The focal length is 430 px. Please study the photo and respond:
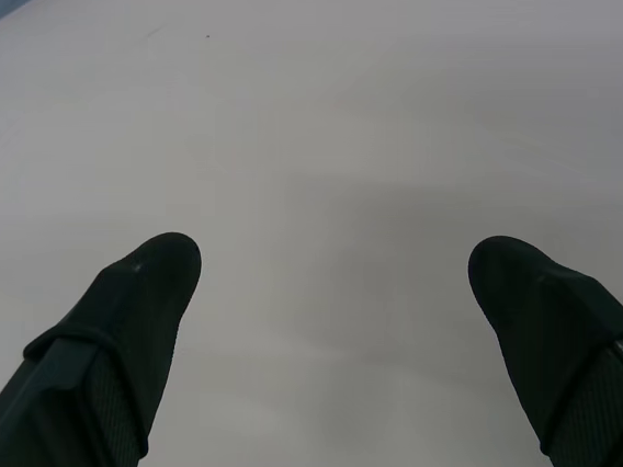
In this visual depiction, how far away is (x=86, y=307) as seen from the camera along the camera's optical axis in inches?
2.59

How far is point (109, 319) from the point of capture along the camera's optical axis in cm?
6.4

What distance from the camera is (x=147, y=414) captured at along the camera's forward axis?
72mm

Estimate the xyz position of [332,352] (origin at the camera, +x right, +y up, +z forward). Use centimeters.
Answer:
(0.7, -3.7, 13.4)

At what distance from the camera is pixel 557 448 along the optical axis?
7.2cm

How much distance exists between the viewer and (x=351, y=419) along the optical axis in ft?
0.386

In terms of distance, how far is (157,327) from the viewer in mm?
78

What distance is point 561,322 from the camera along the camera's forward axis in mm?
71

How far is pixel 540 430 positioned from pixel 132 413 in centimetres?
6.9

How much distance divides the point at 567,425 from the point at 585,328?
0.056ft

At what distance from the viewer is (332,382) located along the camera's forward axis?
0.128 metres

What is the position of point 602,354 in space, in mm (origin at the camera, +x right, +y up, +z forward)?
(43, -18, 63)

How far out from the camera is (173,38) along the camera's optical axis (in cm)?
33.8

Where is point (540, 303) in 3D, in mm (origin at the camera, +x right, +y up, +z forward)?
(41, -12, 77)
